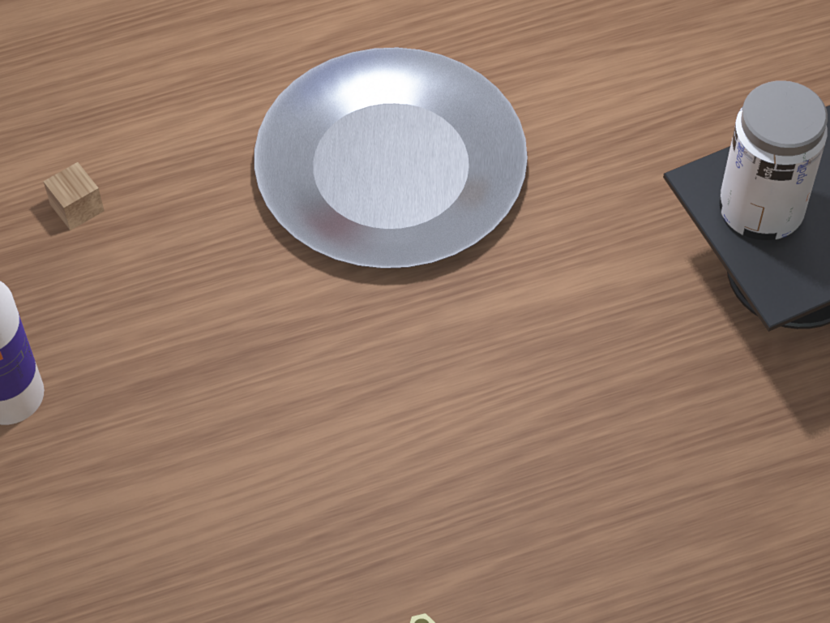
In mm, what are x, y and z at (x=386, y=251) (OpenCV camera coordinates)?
(-25, -53, 1687)

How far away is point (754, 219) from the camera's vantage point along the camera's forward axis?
1.556 metres

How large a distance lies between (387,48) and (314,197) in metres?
0.174

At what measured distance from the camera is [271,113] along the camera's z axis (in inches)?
69.34

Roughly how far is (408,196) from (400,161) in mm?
40

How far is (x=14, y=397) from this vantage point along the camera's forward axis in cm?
158.4

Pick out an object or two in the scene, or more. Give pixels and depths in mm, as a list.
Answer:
- jar (773, 160): 1489 mm

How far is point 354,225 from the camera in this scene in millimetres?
1713

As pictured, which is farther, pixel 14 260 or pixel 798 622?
pixel 14 260

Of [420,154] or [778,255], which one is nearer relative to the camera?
[778,255]

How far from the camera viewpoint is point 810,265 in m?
1.571

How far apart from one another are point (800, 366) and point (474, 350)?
279 millimetres

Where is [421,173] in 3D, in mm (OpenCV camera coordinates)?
(6, -126, 1744)

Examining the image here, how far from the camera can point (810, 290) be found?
1558mm

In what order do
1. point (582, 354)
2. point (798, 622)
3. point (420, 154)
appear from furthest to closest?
1. point (420, 154)
2. point (582, 354)
3. point (798, 622)

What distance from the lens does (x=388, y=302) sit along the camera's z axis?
1676 mm

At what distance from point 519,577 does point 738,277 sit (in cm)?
30.3

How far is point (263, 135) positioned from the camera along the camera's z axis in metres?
1.749
